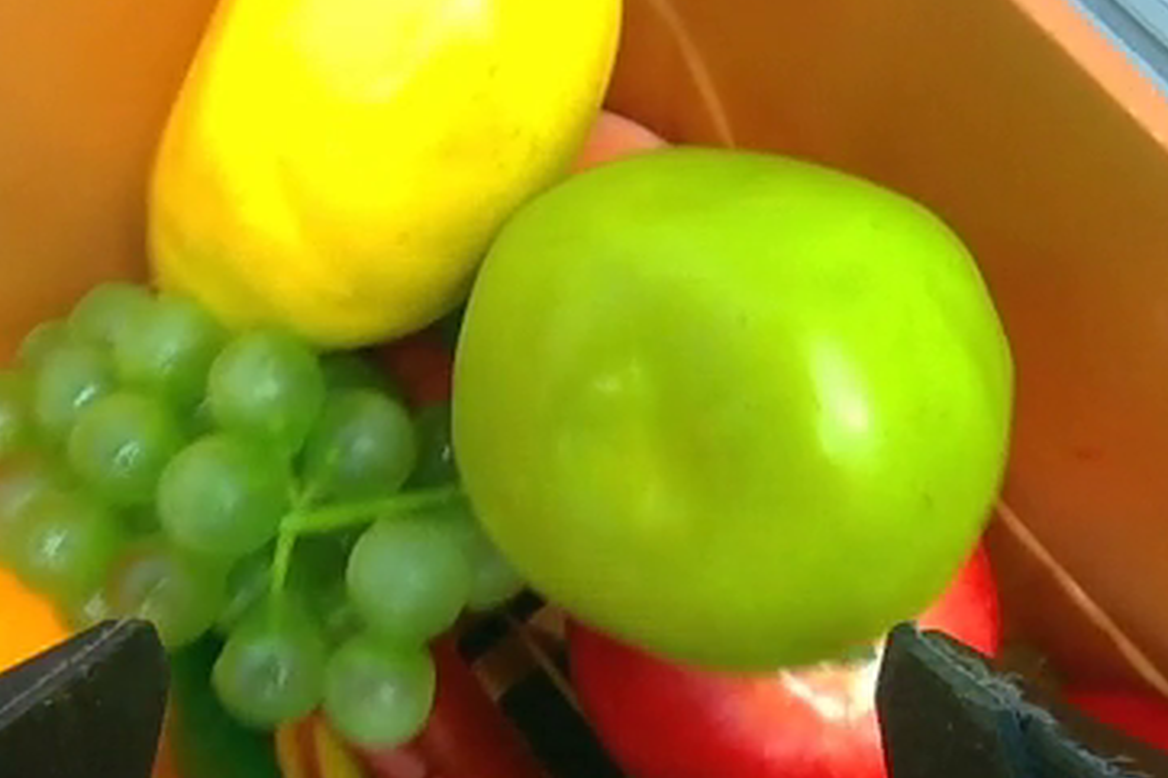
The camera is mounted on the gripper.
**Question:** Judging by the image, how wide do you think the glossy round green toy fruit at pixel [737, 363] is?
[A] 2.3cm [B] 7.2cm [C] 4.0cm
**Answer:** [B] 7.2cm

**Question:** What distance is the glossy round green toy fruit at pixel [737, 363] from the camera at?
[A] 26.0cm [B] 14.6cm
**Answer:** [B] 14.6cm

